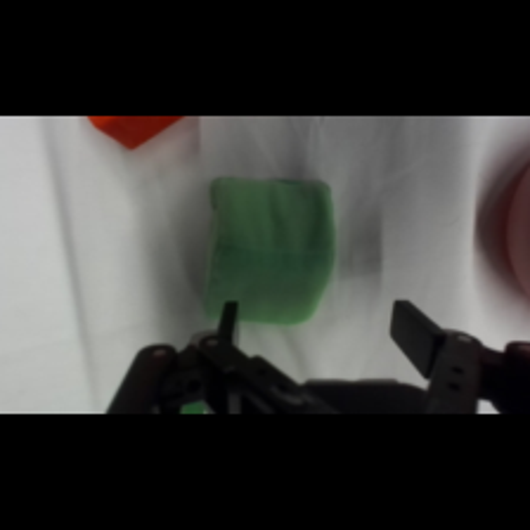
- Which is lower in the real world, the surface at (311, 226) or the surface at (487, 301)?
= surface at (487, 301)
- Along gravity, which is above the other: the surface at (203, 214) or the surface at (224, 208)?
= surface at (224, 208)
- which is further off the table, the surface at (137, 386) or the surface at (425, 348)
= surface at (137, 386)
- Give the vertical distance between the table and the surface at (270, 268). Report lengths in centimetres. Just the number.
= 3.9
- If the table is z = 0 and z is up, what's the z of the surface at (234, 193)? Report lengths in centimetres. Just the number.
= 2.1
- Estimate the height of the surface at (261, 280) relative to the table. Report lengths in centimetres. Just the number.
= 3.7
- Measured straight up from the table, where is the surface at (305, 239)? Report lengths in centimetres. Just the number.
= 3.6
